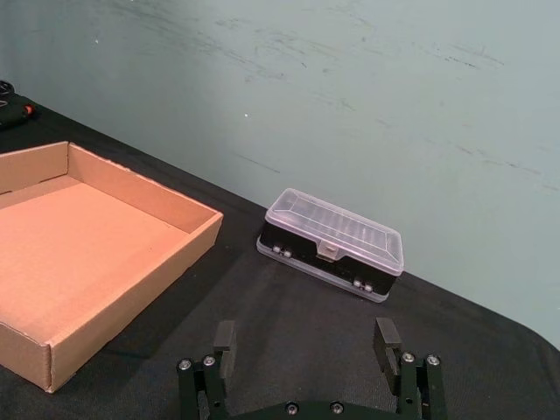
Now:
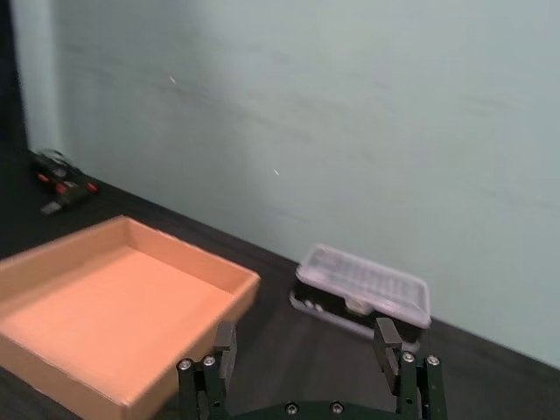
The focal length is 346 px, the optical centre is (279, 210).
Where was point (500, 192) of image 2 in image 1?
[475, 150]
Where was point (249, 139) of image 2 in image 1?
[218, 77]
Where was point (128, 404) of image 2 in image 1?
[53, 345]
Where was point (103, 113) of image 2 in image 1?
[48, 33]
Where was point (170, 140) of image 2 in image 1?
[128, 72]
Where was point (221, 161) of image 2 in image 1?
[186, 100]
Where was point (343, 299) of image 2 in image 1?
[314, 244]
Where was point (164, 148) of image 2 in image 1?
[121, 81]
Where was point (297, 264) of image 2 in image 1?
[266, 209]
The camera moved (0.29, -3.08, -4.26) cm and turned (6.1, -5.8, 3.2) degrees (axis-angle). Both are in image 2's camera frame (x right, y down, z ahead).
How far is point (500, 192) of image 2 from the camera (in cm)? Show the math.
Match in image 1: (475, 150)
Lens distortion: small
Corrected for the turn = (475, 150) rotated by (-6.1, 5.8, -3.2) degrees = (518, 172)
Parallax in y = 172 - 192 = -20 px
Pixels from centre = 172 - 210 = -38 px
Depth = (focal length * move down - pixels from centre * move ahead) / parallax = (346 * (-3.08) - (-38) * (-4.26)) / (-20) = (-1065.68 - 161.88) / (-20) = -1227.56 / (-20) = 61.4 cm
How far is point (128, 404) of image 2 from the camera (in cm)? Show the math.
Match in image 1: (53, 345)
Lens distortion: small
Corrected for the turn = (53, 345) rotated by (-6.1, 5.8, -3.2) degrees = (99, 392)
Parallax in x = 99 - 128 = -29 px
Pixels from centre = 99 - 279 = -180 px
Depth = (focal length * move right - pixels from centre * move ahead) / parallax = (346 * 0.29 - (-180) * (-4.26)) / (-29) = (100.34 - 766.8) / (-29) = -666.46 / (-29) = 23.0 cm
